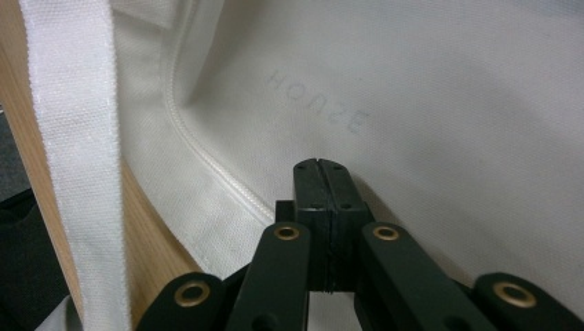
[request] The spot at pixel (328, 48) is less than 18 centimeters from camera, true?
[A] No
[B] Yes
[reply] [B]
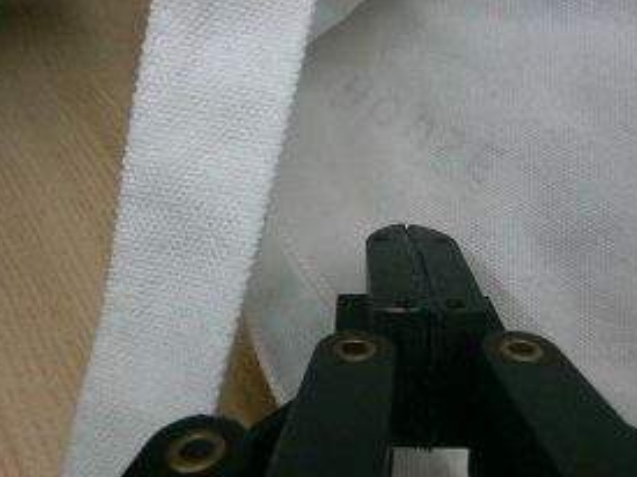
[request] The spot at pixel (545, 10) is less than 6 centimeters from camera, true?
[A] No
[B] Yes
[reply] [A]
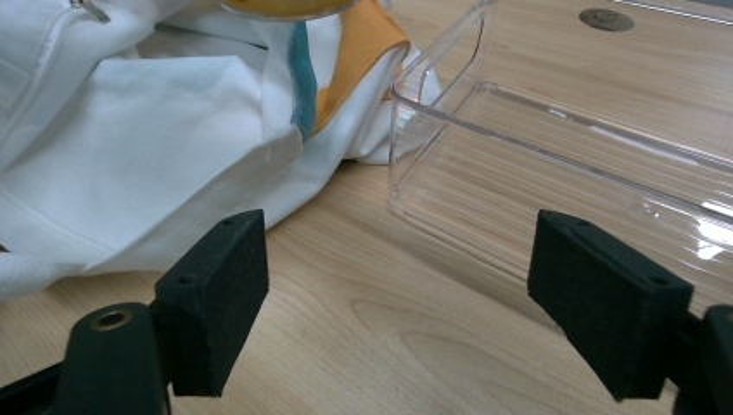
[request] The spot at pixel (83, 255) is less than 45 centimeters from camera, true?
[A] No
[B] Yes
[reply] [B]
